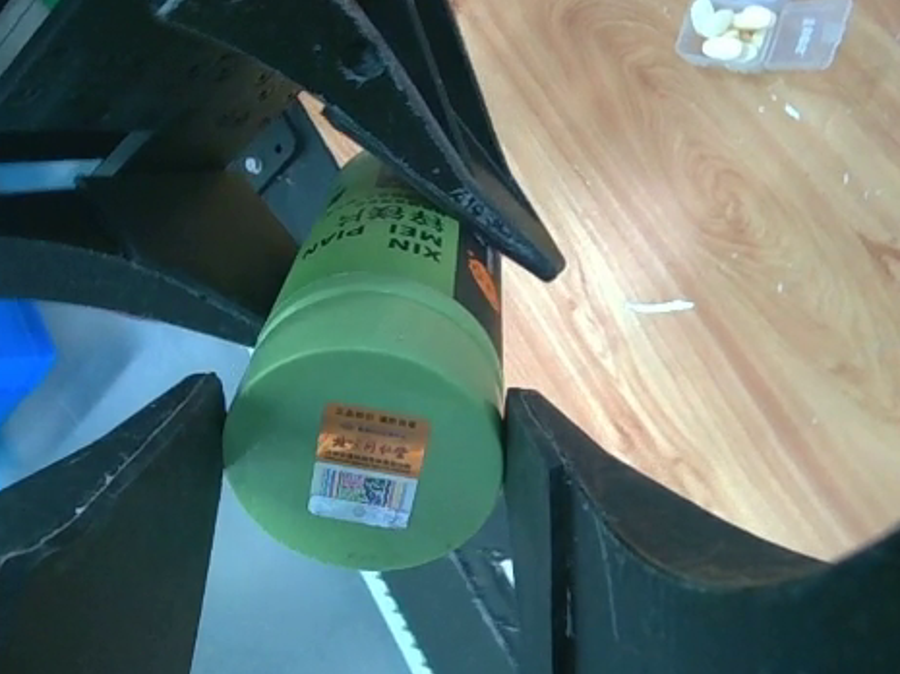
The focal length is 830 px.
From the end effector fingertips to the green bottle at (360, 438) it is 1.1 cm.
